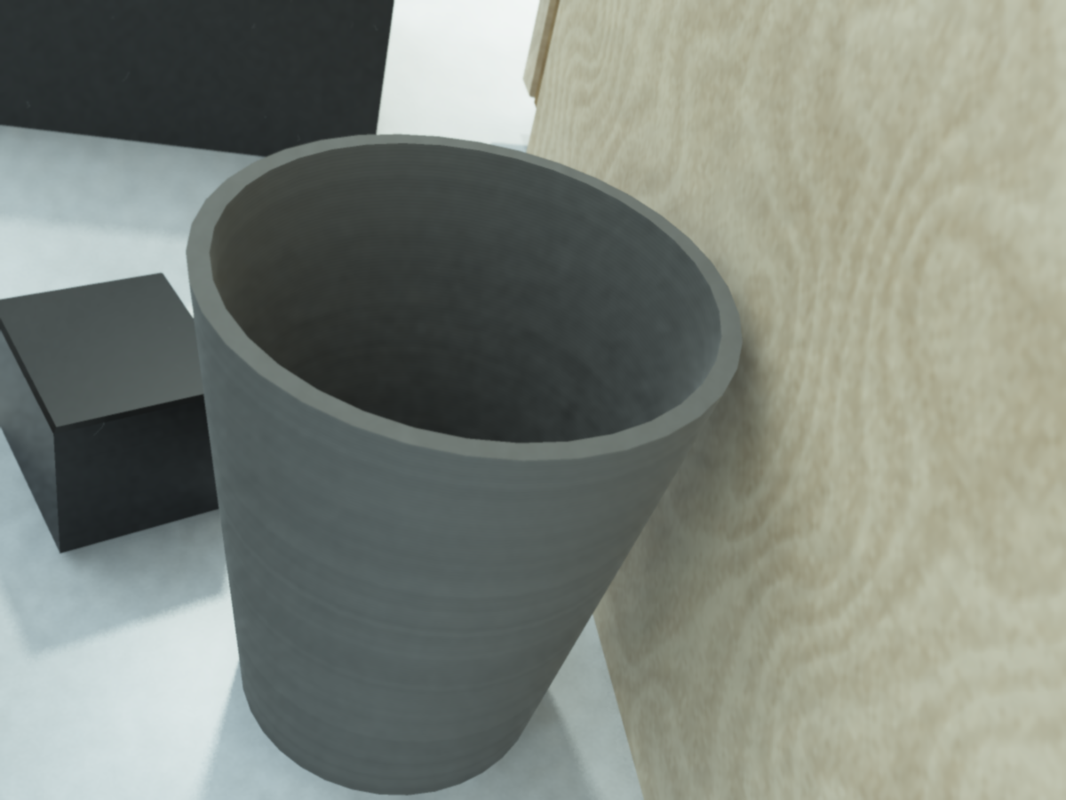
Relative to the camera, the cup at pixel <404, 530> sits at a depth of 15 cm.
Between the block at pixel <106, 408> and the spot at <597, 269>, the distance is 9 cm.
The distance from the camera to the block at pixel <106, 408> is 21 cm.
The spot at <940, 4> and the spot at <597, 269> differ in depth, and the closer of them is the spot at <940, 4>.
